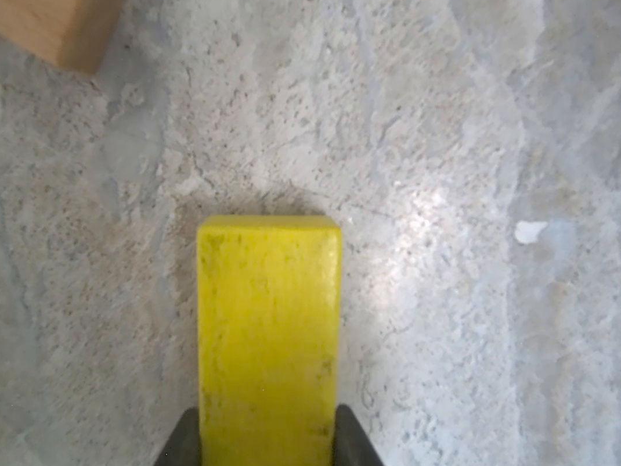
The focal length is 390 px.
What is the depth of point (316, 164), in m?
0.087
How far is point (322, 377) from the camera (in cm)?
7.9
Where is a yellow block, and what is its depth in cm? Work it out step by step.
Location: (268, 260)
Endpoints: (199, 373), (336, 373)
Size in pixels = 336 - 199 = 137 px
Physical size ~ 2.8 cm
Distance from the camera = focal length * physical size / size in pixels = 390 * 2.8 / 137 = 8.0 cm
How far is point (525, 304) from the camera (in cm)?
9.4
